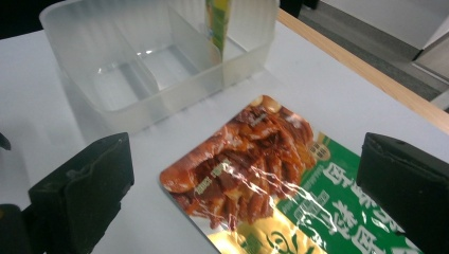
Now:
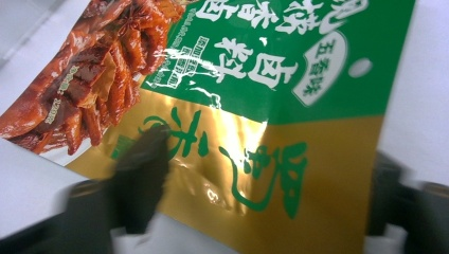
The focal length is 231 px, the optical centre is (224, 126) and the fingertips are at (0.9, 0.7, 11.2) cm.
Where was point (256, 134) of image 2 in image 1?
out of view
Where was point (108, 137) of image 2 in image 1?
[242, 230]
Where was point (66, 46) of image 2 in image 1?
[219, 134]
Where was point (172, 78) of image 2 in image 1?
[297, 211]
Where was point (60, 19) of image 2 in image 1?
[213, 105]
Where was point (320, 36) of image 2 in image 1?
[405, 245]
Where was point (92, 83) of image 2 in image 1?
[240, 182]
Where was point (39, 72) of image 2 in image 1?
[196, 146]
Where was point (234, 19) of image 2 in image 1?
[348, 190]
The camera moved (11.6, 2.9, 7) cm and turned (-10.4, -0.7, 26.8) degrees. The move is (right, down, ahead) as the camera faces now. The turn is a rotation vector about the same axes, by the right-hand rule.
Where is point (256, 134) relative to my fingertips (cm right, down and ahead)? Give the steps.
In image 1: out of view, so can't triangulate
Estimated depth ~ 11.2 cm
Right of the camera = (x - centre x) * depth / focal length = (256 - 224) * 11.2 / 231 = 1.6 cm
Down from the camera = (y - centre y) * depth / focal length = (134 - 126) * 11.2 / 231 = 0.4 cm
From the fingertips = (right, down, depth) - fingertips = (1.6, 0.4, 11.2) - (0.9, 0.7, 11.2) = (0.7, -0.3, 0.0) cm
Between the fingers? yes
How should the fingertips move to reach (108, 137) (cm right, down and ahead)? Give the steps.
In image 1: (242, 230)
Lens distortion: small
Without the rotation = (242, 230) rotated by (10.4, 0.7, -26.8) degrees = (277, 166)
Shift in x = 277 - 108 = 169 px
Pixels from centre = 277 - 224 = 53 px
Depth = (focal length * move right - pixels from centre * move ahead) / shift = (231 * 11.6 - 53 * 7) / 169 = (2679.6 - 371) / 169 = 2308.6 / 169 = 13.7 cm
Right of the camera = (x - centre x) * depth / focal length = (108 - 224) * 13.7 / 231 = -6.9 cm
Down from the camera = (y - centre y) * depth / focal length = (137 - 126) * 13.7 / 231 = 0.7 cm
From the fingertips = (right, down, depth) - fingertips = (-6.9, 0.7, 13.7) - (0.9, 0.7, 11.2) = (-7.8, 0.0, 2.5) cm
Between the fingers? no
